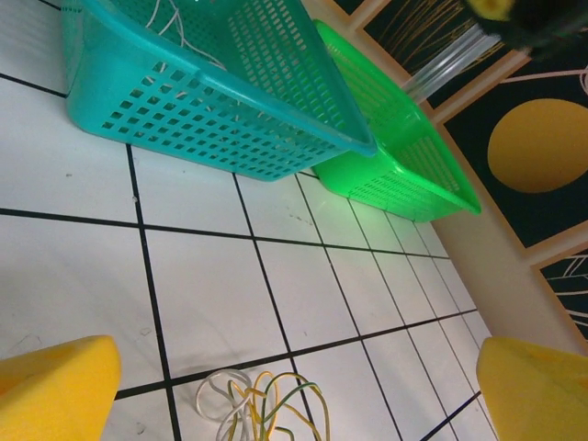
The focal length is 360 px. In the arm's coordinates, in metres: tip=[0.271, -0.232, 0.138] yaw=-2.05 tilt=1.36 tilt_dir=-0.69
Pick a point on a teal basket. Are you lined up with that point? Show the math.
Teal basket: at (210, 119)
Where the gripper would land, going straight down: below the image
Gap right in the image ≈ -0.020 m
Gap up in the image ≈ 0.186 m
Image right, in the arm's axes = (cos(yaw), sin(yaw)) = (cos(-2.05), sin(-2.05)) = (-0.461, -0.887)
Image up, in the arm's axes = (-sin(yaw), cos(yaw)) = (0.887, -0.461)
Move = gap right · image right + gap up · image up = -0.020 · (-0.461, -0.887) + 0.186 · (0.887, -0.461) = (0.174, -0.068) m
New position = tip + move = (0.271, -0.232) + (0.174, -0.068) = (0.445, -0.300) m
Length of the move = √(0.174² + (-0.068)²) = 0.187 m
Lined up (within 0.02 m)? 0.187 ≥ 0.02, so no
